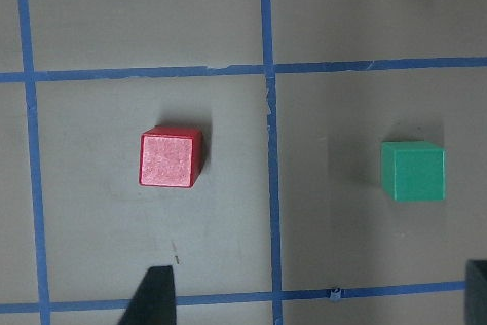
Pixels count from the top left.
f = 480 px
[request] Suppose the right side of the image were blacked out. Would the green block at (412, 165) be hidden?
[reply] yes
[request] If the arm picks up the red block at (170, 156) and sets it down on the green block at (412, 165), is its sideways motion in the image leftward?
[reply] no
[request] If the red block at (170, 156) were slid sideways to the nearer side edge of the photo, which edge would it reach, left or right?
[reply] left
